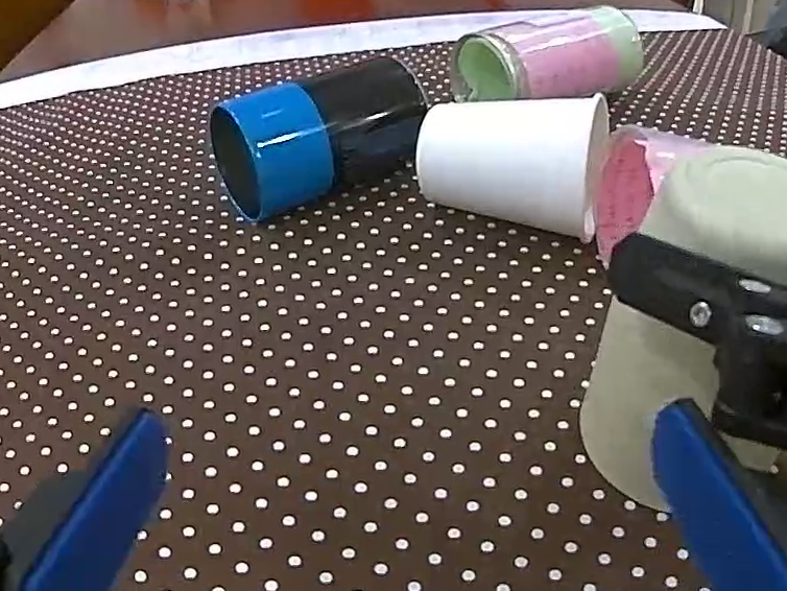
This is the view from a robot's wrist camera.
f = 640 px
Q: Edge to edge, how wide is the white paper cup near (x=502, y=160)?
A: Around 2.3 inches.
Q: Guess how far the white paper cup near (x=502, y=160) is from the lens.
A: Around 11.8 inches.
